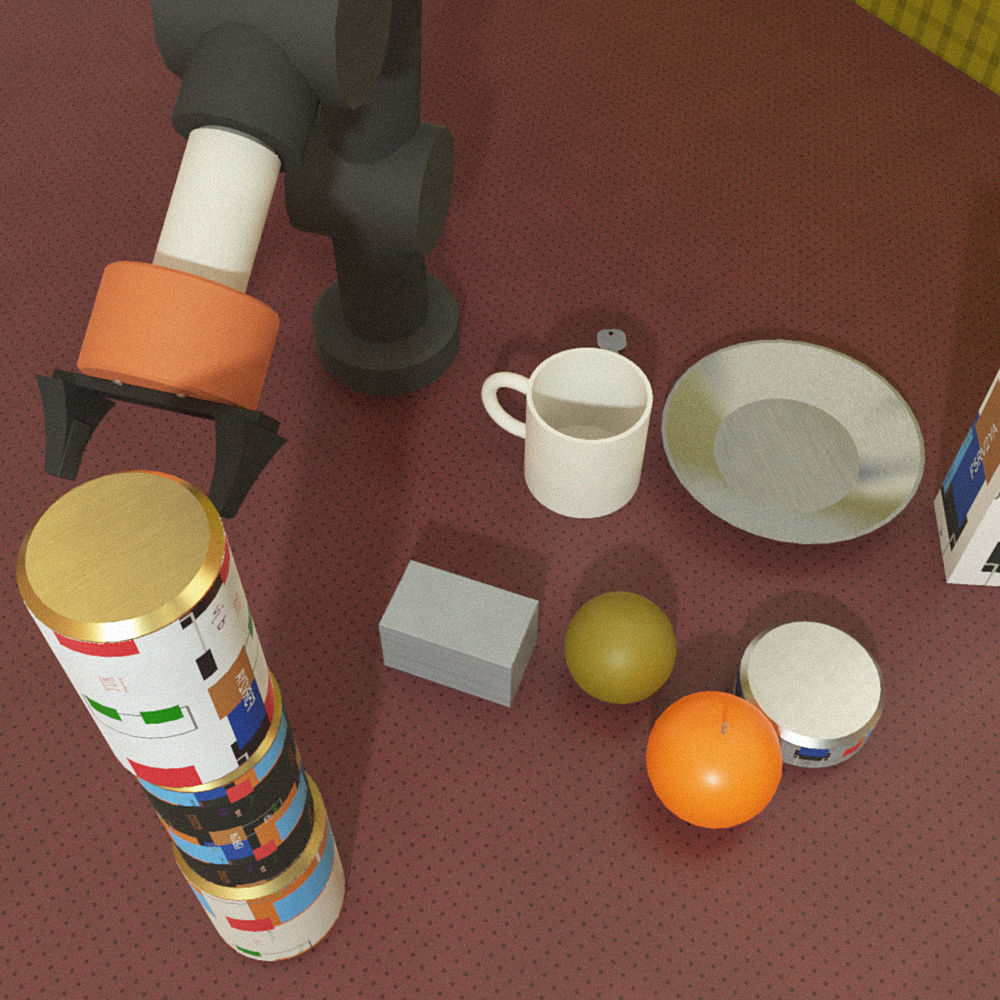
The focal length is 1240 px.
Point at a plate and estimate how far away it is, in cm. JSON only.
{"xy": [793, 441], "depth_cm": 86.8}
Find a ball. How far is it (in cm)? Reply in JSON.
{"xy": [620, 647], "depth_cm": 70.5}
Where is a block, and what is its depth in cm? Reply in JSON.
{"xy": [459, 632], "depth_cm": 72.3}
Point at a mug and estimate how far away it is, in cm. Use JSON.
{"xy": [585, 411], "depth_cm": 86.3}
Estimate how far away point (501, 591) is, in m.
0.740
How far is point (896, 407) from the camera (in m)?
0.863
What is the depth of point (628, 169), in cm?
104.4
